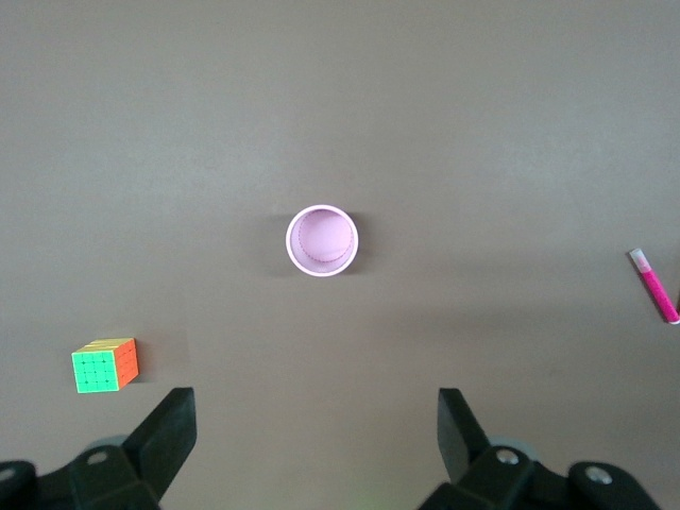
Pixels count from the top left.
Which sits in front relative to the camera, the pink cup at (321,240) or the point at (177,457)? point at (177,457)
Work out how far the pink marker at (656,288) is from the camera's viewpoint. In cm, please. Round it. 61
In this picture, how far from the camera is the point at (608,176) in cm? Round it. 60
Say whether the colour cube at (104,364) is located less than 40 cm from the camera that shot this. Answer yes or no. No
Tell me if the point at (408,112) is beyond 100 cm from the camera. Answer yes or no. No
